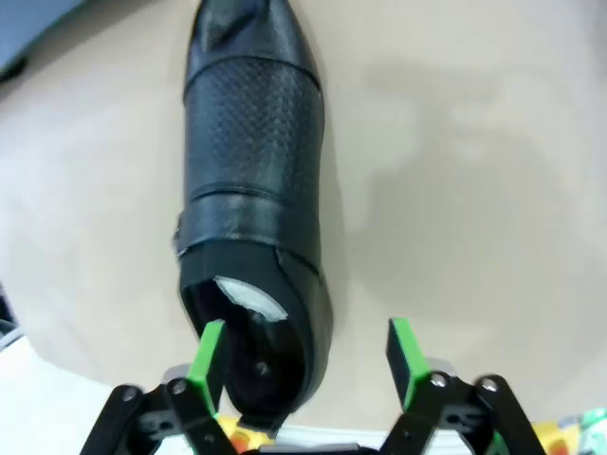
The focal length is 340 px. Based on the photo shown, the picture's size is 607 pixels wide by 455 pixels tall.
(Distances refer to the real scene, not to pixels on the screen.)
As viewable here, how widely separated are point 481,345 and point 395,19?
0.771 feet

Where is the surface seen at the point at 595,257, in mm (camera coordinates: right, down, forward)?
(210, 16, 183)

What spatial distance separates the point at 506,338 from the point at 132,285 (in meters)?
0.329

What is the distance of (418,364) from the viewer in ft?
0.342

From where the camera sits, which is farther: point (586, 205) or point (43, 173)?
point (43, 173)

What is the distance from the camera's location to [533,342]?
21.7 cm

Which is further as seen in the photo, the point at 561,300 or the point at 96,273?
the point at 96,273

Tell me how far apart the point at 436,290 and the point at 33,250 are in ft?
1.452

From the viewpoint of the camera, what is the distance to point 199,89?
169 mm

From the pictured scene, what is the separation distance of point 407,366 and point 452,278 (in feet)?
0.432

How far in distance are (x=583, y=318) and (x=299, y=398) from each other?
0.738ft

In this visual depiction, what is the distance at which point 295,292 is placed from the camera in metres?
0.151

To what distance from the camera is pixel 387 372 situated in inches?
10.17

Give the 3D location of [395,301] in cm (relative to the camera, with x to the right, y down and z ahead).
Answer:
(6.5, 4.8, 23.5)

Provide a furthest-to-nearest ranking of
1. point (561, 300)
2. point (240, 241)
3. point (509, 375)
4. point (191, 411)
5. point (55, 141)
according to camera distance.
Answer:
point (55, 141), point (509, 375), point (561, 300), point (240, 241), point (191, 411)

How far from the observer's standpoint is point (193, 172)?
164mm

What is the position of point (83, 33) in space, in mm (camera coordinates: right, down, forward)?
(-193, -176, 219)

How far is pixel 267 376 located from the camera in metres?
0.176

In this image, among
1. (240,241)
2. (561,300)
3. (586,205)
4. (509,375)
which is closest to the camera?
(240,241)

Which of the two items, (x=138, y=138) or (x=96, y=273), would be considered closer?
(x=138, y=138)

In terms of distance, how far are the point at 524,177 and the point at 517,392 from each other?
0.187 meters

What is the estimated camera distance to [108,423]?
8.0 cm

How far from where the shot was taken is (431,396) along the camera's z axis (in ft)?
0.292
